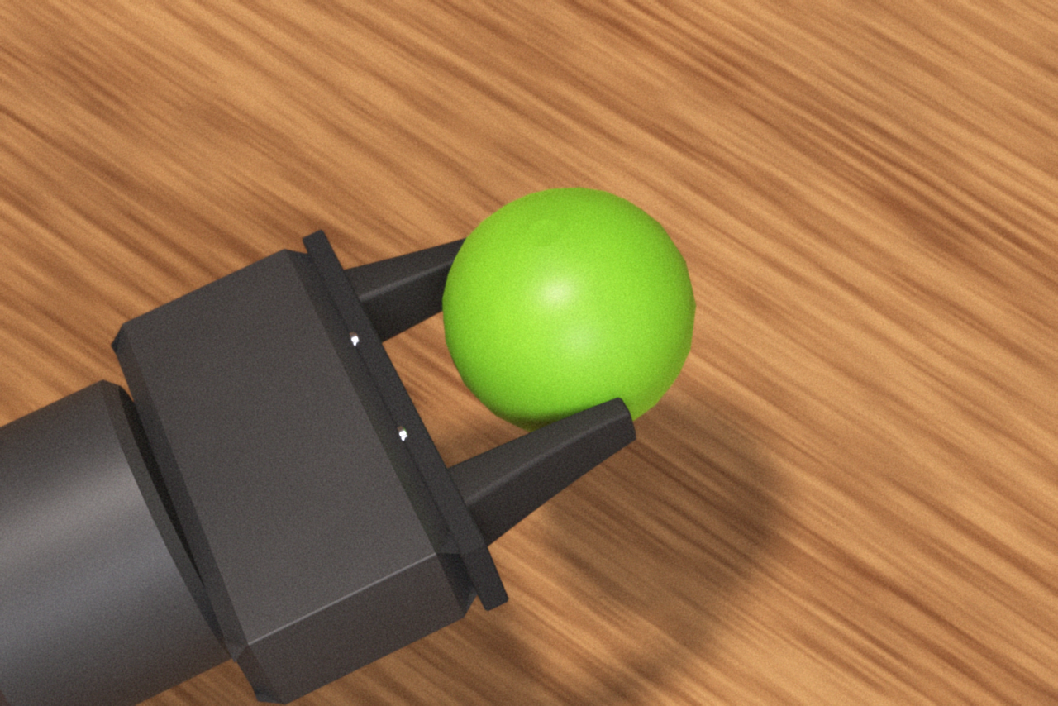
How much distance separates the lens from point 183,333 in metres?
0.51

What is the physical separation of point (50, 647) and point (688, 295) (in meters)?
0.16

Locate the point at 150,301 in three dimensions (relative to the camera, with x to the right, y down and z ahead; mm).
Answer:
(-115, -16, 630)

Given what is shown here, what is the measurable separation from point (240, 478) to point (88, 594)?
0.04 meters

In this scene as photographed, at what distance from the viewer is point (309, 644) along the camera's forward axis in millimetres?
451

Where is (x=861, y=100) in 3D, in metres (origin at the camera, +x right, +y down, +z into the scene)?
(0.101, -0.077, 0.633)

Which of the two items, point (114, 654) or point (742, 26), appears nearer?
point (114, 654)

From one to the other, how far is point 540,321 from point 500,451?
0.03m

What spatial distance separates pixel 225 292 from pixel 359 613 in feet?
0.34

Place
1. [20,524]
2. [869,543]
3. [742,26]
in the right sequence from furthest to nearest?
[742,26] → [869,543] → [20,524]

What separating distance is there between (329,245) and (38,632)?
125mm

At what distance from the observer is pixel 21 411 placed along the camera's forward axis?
622 millimetres

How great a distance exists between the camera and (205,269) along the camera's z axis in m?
0.63

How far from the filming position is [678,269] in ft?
1.58

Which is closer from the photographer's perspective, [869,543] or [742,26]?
[869,543]

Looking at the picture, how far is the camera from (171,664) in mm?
467

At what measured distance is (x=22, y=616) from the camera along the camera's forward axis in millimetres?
449

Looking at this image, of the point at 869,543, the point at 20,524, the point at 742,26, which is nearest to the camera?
the point at 20,524

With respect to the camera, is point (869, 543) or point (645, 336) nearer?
point (645, 336)

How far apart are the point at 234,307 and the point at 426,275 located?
48mm

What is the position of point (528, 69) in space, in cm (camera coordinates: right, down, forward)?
(0.0, -8.8, 64.4)

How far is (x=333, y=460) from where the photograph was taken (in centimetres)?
47.1

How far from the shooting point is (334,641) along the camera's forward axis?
0.45 metres
